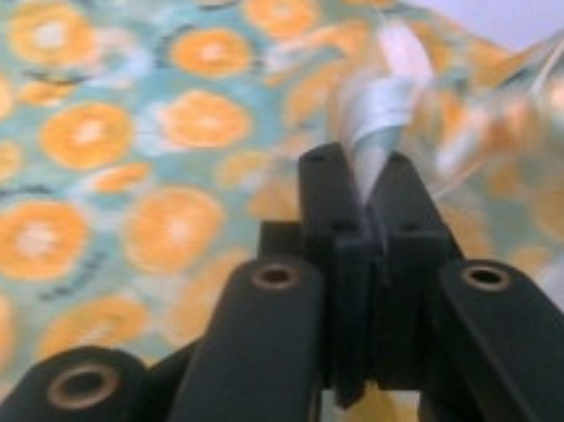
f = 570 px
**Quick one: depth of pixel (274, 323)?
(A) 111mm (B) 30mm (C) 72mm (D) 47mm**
C

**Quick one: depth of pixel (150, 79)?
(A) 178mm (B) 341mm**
B

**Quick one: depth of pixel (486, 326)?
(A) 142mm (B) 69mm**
B

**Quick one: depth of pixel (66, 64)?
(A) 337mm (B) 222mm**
A

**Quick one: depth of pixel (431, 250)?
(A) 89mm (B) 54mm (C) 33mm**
A

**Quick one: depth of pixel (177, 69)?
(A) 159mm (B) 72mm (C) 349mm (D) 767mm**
C

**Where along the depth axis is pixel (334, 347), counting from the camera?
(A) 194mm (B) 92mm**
B

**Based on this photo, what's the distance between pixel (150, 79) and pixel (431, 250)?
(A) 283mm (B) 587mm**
A

